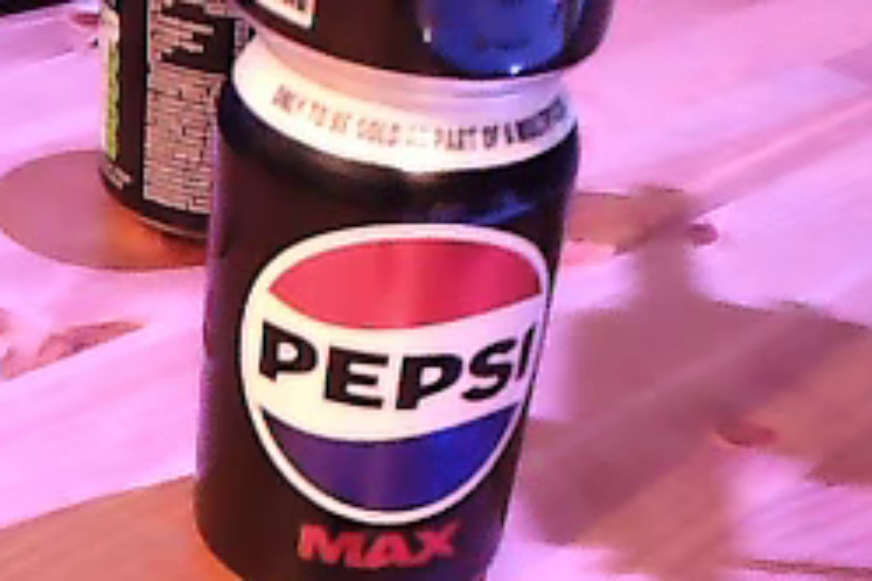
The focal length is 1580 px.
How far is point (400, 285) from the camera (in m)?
0.259
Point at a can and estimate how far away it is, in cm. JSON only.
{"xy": [386, 215], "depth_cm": 25.2}
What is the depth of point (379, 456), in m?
0.282
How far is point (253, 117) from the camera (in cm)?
25.6
